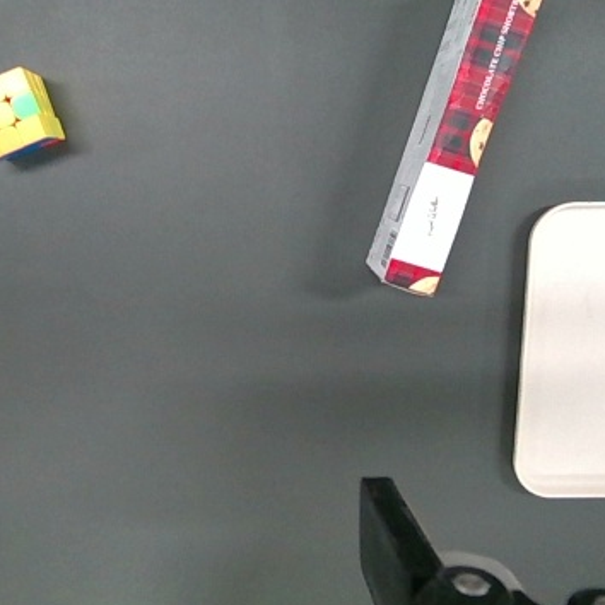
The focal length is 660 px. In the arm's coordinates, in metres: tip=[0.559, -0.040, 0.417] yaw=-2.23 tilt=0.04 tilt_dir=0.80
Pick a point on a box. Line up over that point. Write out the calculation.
Box: pixel (458, 122)
Going straight down, the gripper lands at: (211, 252)
Offset right in the image ~ 0.175 m
Offset up in the image ~ 0.103 m
Image right, in the arm's axes = (cos(yaw), sin(yaw)) = (cos(-2.23), sin(-2.23)) = (-0.612, -0.790)
Image up, in the arm's axes = (-sin(yaw), cos(yaw)) = (0.790, -0.612)
Move = offset right * image right + offset up * image up = 0.175 * (-0.612, -0.790) + 0.103 * (0.790, -0.612) = (-0.026, -0.201) m
Goal = tip + move = (0.559, -0.040) + (-0.026, -0.201) = (0.533, -0.241) m
Length of the move = sqrt((-0.026)**2 + (-0.201)**2) = 0.203 m
Lined up before the move (within 0.02 m)? 0.203 >= 0.02, so no
